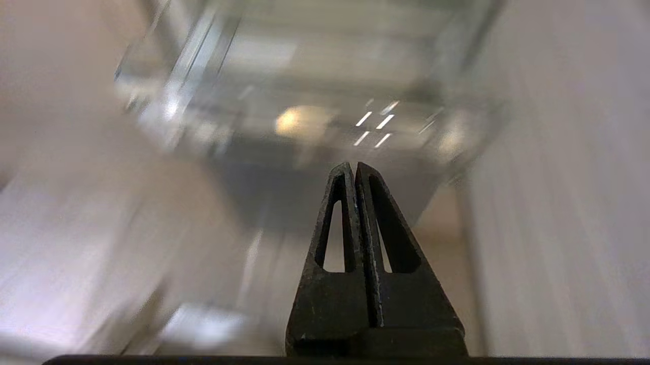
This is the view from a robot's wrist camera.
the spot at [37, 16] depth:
62 centimeters
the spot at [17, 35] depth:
67 centimeters
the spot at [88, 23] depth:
62 centimeters
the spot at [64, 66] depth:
73 centimeters
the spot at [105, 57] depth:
69 centimeters
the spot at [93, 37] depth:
65 centimeters
